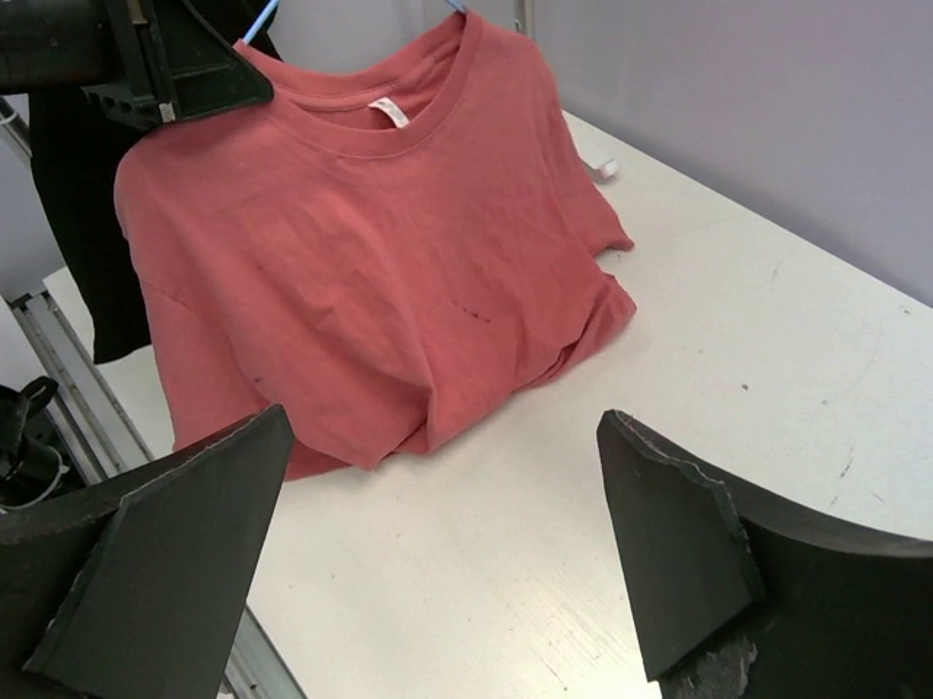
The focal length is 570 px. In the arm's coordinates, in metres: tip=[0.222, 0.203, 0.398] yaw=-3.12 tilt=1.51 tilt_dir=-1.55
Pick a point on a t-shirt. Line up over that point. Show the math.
T-shirt: pixel (376, 270)
Spot straight below the gripper: (497, 653)
Gap right in the image ≈ -0.081 m
Gap up in the image ≈ 0.242 m
Image right, in the arm's axes = (cos(yaw), sin(yaw)) = (cos(-3.12), sin(-3.12)) = (-1.000, -0.022)
Image up, in the arm's axes = (-sin(yaw), cos(yaw)) = (0.022, -1.000)
Move = gap right * image right + gap up * image up = -0.081 * (-1.000, -0.022) + 0.242 * (0.022, -1.000) = (0.086, -0.240) m
New position = tip + move = (0.222, 0.203) + (0.086, -0.240) = (0.308, -0.037) m
Length of the move = sqrt(0.086^2 + (-0.240)^2) = 0.255 m
Already lined up (within 0.02 m)? 0.255 >= 0.02, so no
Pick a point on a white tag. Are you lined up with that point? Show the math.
White tag: pixel (384, 102)
Spot straight below the gripper: (497, 653)
Gap right in the image ≈ -0.070 m
Gap up in the image ≈ 0.347 m
Image right, in the arm's axes = (cos(yaw), sin(yaw)) = (cos(-3.12), sin(-3.12)) = (-1.000, -0.022)
Image up, in the arm's axes = (-sin(yaw), cos(yaw)) = (0.022, -1.000)
Move = gap right * image right + gap up * image up = -0.070 * (-1.000, -0.022) + 0.347 * (0.022, -1.000) = (0.078, -0.345) m
New position = tip + move = (0.222, 0.203) + (0.078, -0.345) = (0.300, -0.142) m
Length of the move = sqrt(0.078^2 + (-0.345)^2) = 0.354 m
Lined up (within 0.02 m)? 0.354 >= 0.02, so no
